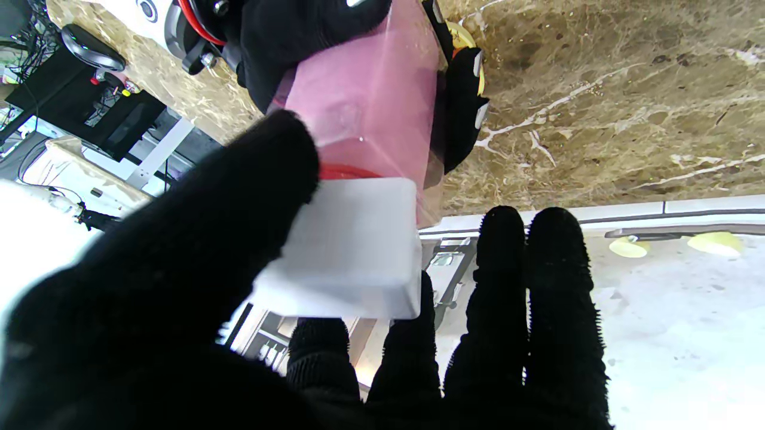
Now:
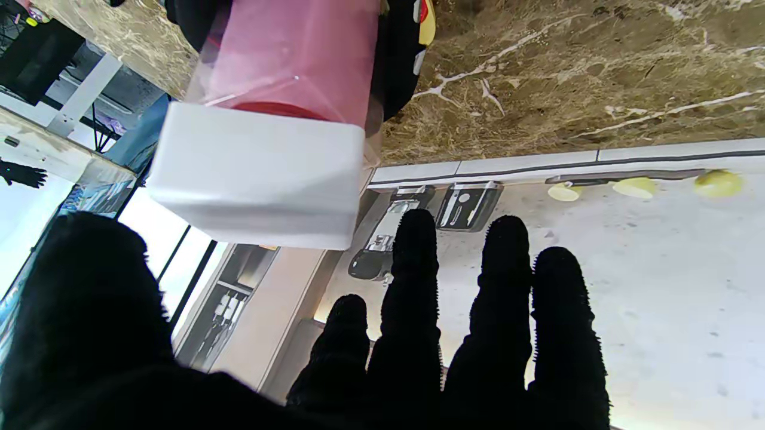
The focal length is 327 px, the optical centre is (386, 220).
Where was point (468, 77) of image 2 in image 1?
[516, 130]
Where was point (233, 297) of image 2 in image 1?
[272, 348]
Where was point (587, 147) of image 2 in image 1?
[651, 198]
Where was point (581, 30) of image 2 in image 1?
[640, 79]
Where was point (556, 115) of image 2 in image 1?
[614, 165]
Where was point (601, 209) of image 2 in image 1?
[677, 268]
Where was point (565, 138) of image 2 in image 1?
[624, 189]
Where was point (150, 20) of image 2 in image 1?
[221, 88]
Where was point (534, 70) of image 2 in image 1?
[588, 120]
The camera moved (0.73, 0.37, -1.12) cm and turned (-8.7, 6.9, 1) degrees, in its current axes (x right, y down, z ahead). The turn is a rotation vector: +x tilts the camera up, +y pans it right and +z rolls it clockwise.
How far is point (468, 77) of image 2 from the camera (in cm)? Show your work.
Match in image 1: (516, 130)
Lens distortion: small
Without the rotation = (516, 130) rotated by (8.7, -6.9, -1) degrees = (476, 77)
Disparity in x = 476 - 468 = 8 px, too small to triangulate
Depth by eye ≈ 41.4 cm
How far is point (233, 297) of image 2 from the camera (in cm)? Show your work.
Match in image 1: (272, 348)
Lens distortion: small
Without the rotation = (272, 348) rotated by (8.7, -6.9, -1) degrees = (234, 301)
Disparity in y = 301 - 297 = 4 px, too small to triangulate
Depth by eye ≈ 89.8 cm
